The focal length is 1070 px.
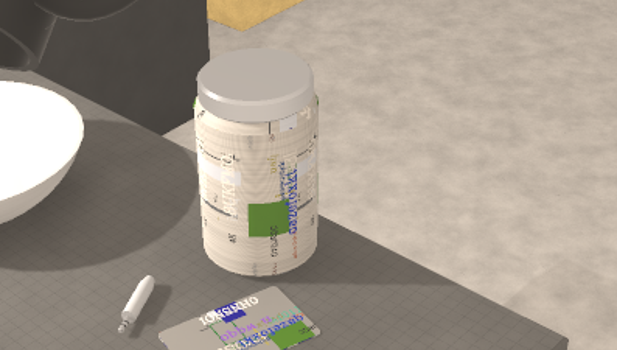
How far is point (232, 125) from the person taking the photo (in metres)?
0.629

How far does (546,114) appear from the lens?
8.283ft

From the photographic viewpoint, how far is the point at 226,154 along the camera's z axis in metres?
0.638

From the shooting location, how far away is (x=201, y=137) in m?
0.648

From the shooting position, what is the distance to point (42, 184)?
701 mm

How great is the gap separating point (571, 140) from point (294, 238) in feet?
6.069

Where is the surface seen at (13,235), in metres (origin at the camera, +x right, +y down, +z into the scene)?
(-0.206, 0.042, 0.730)

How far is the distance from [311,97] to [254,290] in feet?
0.428

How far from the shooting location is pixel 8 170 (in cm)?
79.2

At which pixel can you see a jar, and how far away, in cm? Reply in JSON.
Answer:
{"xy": [257, 161], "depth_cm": 63.6}

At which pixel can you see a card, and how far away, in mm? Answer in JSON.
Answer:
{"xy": [238, 335], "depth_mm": 644}

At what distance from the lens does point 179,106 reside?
2462 millimetres

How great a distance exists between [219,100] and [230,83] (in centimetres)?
1.8

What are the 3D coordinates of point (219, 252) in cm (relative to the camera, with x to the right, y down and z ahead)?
(-5.7, 5.0, 68.5)

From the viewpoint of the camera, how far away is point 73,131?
76.9 cm
